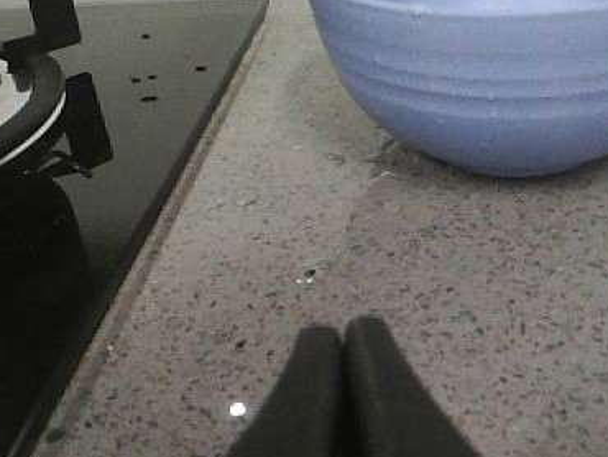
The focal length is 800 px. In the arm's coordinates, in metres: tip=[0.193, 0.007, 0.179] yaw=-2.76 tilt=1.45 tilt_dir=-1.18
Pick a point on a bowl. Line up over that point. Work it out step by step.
Bowl: at (518, 35)
Where the gripper would land: below the picture
Gap right in the picture ~ 0.048 m
Gap up in the picture ~ 0.115 m
Picture right, in the arm's axes = (cos(yaw), sin(yaw)) = (cos(-2.76), sin(-2.76)) = (-0.928, -0.372)
Picture up, in the arm's axes = (-sin(yaw), cos(yaw)) = (0.372, -0.928)
Move = gap right * picture right + gap up * picture up = 0.048 * (-0.928, -0.372) + 0.115 * (0.372, -0.928) = (-0.002, -0.125) m
Goal = tip + move = (0.193, 0.007) + (-0.002, -0.125) = (0.191, -0.118) m
Length of the move = sqrt((-0.002)**2 + (-0.125)**2) = 0.125 m
Lined up before moving (within 0.02 m)? 0.125 >= 0.02, so no
